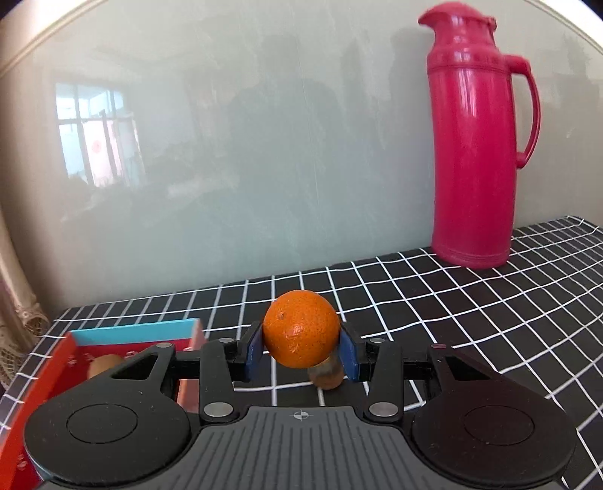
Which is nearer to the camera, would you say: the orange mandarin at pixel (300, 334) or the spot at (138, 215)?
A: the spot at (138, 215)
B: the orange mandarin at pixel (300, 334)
B
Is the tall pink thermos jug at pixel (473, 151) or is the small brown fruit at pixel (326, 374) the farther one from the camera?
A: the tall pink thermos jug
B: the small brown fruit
A
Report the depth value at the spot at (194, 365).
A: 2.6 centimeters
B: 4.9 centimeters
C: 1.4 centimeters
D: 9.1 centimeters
D
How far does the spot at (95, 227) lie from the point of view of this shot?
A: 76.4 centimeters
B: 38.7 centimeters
B
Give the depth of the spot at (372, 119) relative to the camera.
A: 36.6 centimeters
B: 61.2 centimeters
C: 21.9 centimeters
A
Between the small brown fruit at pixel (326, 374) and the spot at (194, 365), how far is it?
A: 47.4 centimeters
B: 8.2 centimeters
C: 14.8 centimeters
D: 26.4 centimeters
C
